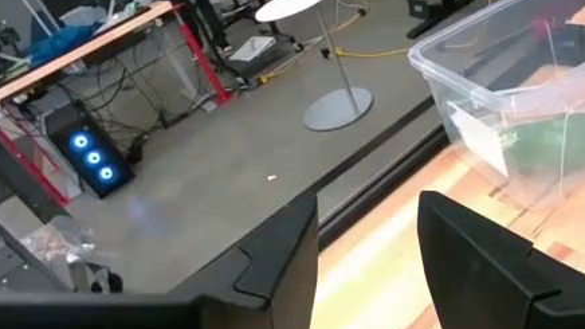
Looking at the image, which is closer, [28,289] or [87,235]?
[28,289]

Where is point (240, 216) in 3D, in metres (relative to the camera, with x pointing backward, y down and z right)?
(-2.026, 0.237, -0.233)

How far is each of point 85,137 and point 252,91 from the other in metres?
1.129

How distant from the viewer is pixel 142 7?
2.853 m

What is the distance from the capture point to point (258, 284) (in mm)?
65

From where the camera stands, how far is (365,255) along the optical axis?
476 millimetres

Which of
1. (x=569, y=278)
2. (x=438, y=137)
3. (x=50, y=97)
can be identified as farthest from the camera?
(x=50, y=97)

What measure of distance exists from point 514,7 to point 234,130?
2345mm

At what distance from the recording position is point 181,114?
3245 mm

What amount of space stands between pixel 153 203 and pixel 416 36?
196.9 cm

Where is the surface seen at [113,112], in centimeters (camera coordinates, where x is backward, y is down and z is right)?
(-322.8, -38.5, -130.0)

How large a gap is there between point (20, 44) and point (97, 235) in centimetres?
157.3

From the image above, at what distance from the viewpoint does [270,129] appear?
2582 mm

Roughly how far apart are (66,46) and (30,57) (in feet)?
0.852

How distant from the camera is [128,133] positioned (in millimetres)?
3172

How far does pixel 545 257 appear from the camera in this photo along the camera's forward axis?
7.0 cm

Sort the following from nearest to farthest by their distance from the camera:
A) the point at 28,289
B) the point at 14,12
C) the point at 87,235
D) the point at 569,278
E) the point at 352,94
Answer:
1. the point at 569,278
2. the point at 28,289
3. the point at 87,235
4. the point at 352,94
5. the point at 14,12

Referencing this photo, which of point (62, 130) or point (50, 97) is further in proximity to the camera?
point (50, 97)

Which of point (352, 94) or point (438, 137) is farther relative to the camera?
point (352, 94)

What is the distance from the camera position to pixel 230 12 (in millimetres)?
4122

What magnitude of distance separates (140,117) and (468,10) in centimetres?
251.1

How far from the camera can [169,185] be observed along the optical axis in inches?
99.66

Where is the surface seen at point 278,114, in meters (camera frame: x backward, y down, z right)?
(-2.686, -0.309, -0.083)
